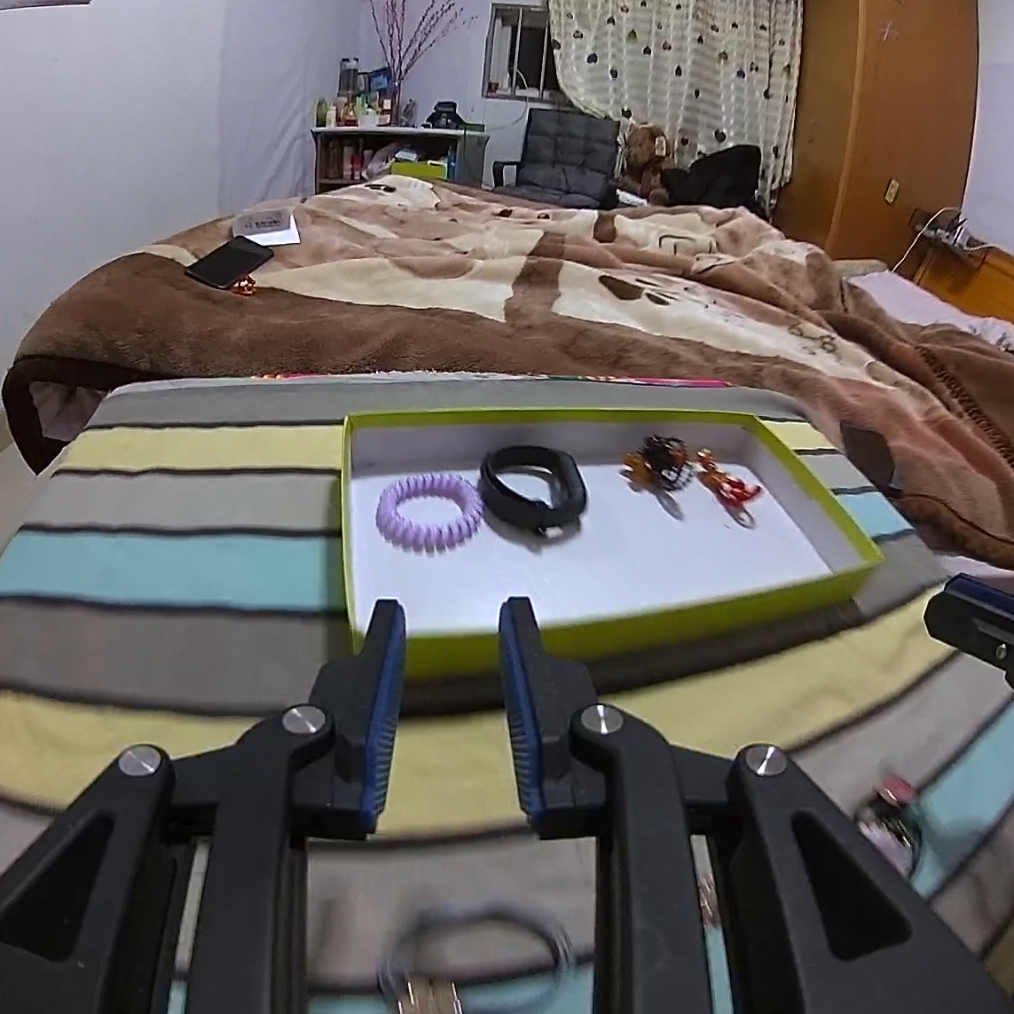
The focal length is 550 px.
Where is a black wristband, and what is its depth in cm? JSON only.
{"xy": [503, 502], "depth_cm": 27.6}
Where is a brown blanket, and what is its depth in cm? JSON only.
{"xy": [404, 274], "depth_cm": 79.6}
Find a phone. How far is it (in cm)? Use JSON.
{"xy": [237, 258], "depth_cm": 77.3}
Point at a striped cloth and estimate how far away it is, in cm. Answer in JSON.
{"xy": [163, 599], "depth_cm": 21.9}
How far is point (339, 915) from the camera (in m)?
0.125
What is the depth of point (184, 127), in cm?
141.0
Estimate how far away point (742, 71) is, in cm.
174.1
